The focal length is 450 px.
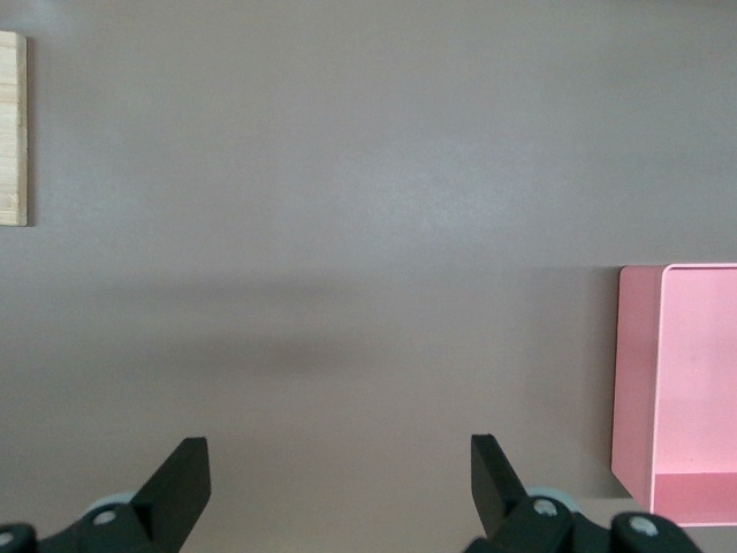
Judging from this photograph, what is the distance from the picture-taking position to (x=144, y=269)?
1.929 feet

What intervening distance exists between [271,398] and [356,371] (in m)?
0.12

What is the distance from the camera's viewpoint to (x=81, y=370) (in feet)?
1.96

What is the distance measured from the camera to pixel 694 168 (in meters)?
0.59

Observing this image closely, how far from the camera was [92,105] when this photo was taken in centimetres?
56.8

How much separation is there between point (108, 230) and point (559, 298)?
60.9cm

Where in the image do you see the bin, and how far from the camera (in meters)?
(691, 380), 0.620 meters

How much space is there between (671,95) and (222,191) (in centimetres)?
60.6

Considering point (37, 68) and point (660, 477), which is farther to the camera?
point (660, 477)

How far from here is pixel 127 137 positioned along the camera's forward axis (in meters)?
0.57

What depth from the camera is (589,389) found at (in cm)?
61.8

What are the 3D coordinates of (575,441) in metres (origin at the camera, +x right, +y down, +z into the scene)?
(0.288, 0.231, 0.625)

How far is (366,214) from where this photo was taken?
0.59 metres

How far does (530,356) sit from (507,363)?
0.03m

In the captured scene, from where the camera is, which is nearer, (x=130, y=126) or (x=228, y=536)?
(x=130, y=126)

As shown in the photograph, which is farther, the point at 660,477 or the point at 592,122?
the point at 660,477

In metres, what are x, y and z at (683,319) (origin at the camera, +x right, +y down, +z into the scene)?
(0.433, 0.057, 0.612)

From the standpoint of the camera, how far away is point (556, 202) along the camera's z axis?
1.948 ft
